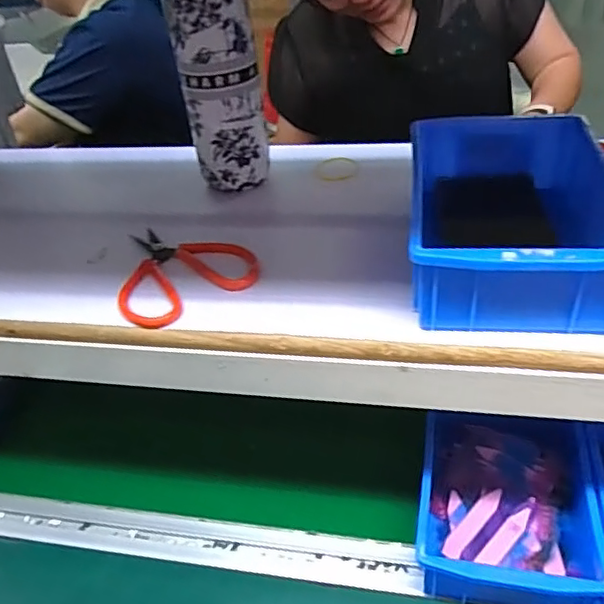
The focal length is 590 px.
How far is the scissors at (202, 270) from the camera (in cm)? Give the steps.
Edge pixels: (126, 279), (259, 278)
Real size parallel to the image plane: about 10.1 cm
Size in the image = sqrt((259 - 126)^2 + (279 - 278)^2) = 133 px
Distance = focal length * real size / size in the image = 590 * 10.1 / 133 = 44.8 cm
